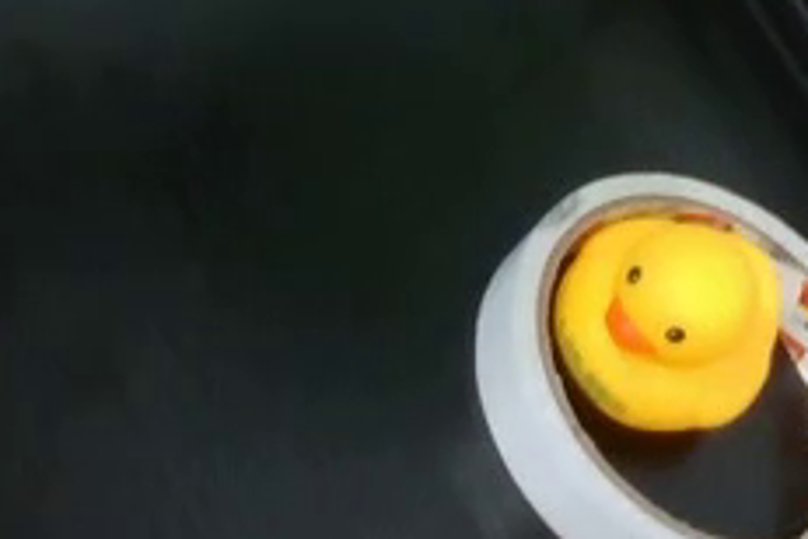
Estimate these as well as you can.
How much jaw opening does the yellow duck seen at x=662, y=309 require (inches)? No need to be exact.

Close to 2in.

